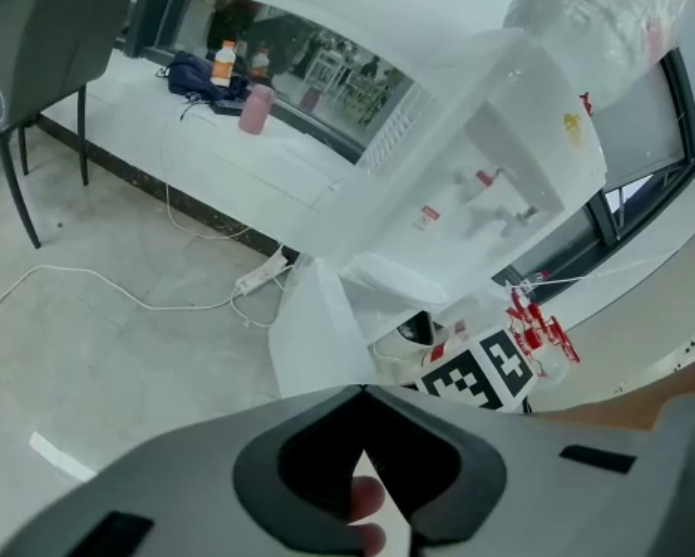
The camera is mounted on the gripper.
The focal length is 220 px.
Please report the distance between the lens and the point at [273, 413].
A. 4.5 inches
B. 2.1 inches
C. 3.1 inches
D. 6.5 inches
C. 3.1 inches
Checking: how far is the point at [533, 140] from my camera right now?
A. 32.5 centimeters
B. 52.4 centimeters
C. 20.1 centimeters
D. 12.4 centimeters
C. 20.1 centimeters
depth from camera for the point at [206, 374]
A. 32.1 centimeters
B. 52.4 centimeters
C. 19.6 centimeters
B. 52.4 centimeters
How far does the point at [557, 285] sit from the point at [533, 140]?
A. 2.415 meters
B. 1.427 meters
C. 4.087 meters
B. 1.427 meters
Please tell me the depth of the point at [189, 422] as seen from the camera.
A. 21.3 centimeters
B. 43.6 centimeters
B. 43.6 centimeters
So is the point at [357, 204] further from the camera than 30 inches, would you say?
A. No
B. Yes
A. No
